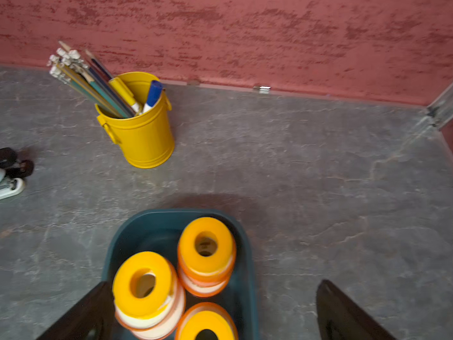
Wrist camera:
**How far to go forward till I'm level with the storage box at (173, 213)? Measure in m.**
approximately 0.160 m

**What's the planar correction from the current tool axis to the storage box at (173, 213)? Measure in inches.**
1.9 in to the left; 3.1 in down

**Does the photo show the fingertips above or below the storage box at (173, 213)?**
below

